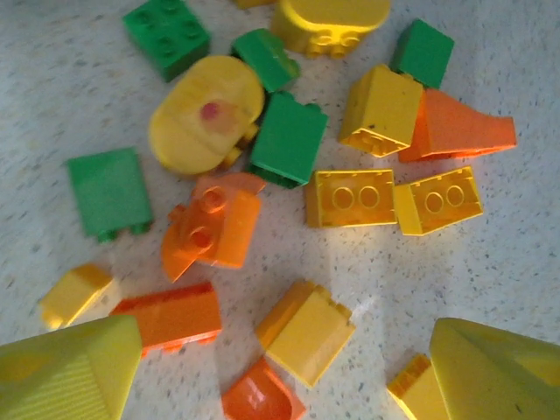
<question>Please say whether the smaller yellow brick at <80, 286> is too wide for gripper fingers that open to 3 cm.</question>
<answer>no</answer>
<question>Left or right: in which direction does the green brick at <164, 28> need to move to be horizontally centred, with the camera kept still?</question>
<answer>right</answer>
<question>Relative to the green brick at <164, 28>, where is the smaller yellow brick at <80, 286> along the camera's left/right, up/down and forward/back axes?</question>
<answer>2.6 cm to the left, 12.5 cm down, 2.7 cm back</answer>
